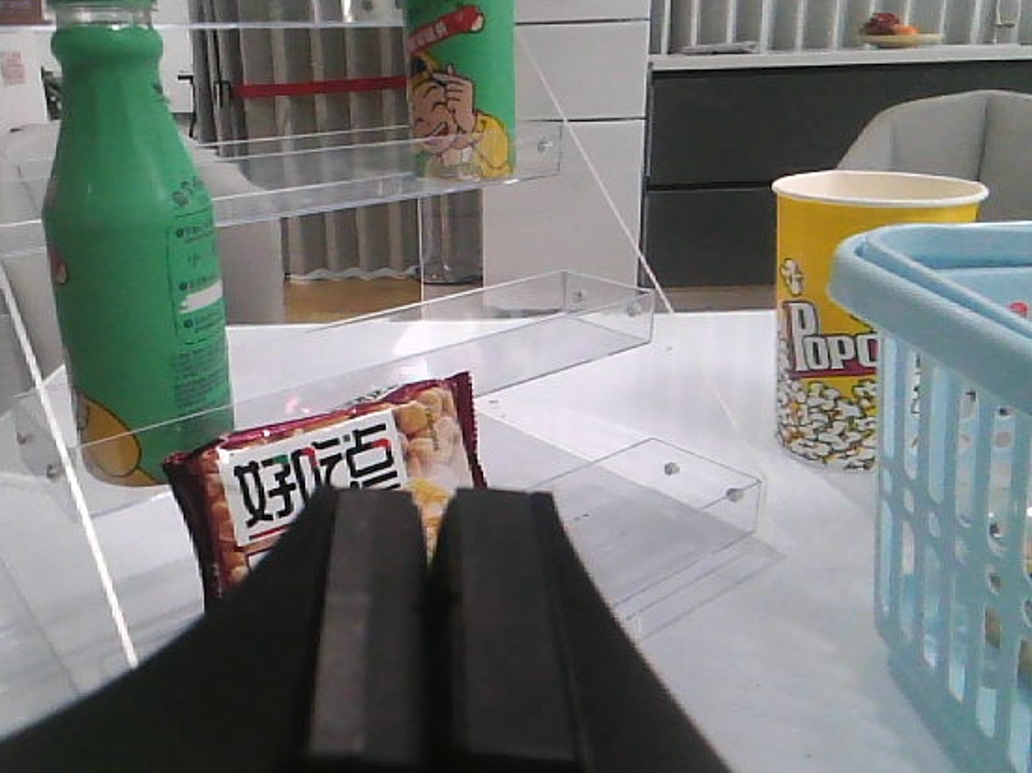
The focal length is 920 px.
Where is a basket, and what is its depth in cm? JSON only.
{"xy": [959, 481], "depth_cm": 32.6}
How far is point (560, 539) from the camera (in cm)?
10.2
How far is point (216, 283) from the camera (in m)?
0.382
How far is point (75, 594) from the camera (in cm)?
49.1
